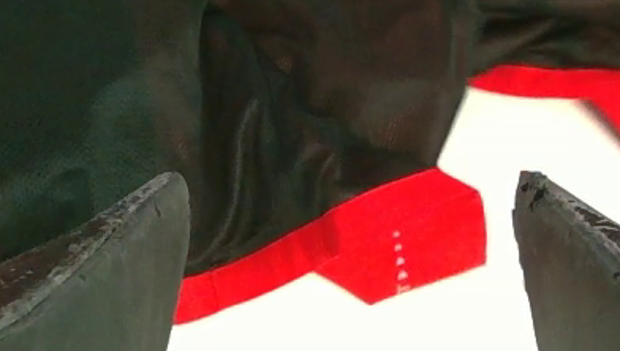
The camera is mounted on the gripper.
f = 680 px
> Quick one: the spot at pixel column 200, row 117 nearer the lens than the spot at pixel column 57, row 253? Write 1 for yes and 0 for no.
0
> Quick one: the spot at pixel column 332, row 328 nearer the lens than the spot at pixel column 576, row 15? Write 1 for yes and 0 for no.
1
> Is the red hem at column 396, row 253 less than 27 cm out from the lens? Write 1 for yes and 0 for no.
0
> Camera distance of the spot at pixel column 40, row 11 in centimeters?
36.3 cm
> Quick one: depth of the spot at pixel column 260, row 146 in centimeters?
37.9 cm
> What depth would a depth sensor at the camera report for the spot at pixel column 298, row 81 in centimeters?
41.5 cm
